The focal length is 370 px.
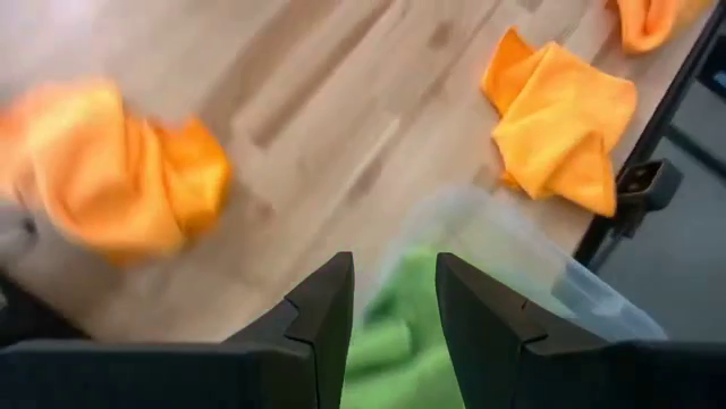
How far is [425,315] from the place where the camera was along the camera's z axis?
33.8cm

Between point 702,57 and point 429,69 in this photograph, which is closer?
point 429,69

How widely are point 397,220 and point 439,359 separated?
0.133 m

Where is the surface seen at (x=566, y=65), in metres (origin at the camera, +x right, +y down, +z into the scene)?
(0.221, -0.157, 0.401)

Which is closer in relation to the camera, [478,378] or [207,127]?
[478,378]

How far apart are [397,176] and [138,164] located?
0.231 m

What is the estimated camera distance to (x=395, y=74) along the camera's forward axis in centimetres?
39.1

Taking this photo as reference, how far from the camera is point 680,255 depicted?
1.416 metres

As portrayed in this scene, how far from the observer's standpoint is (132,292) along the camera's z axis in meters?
0.323

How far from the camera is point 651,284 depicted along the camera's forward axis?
1.377m

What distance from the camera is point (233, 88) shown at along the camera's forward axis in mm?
364

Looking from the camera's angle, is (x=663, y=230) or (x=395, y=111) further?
(x=663, y=230)

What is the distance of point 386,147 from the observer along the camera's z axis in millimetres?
377

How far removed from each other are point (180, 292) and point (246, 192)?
4.22 inches

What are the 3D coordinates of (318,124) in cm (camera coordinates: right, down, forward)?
(-4.8, -8.4, 37.1)

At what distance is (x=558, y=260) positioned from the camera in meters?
0.386

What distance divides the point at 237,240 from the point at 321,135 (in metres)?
0.130
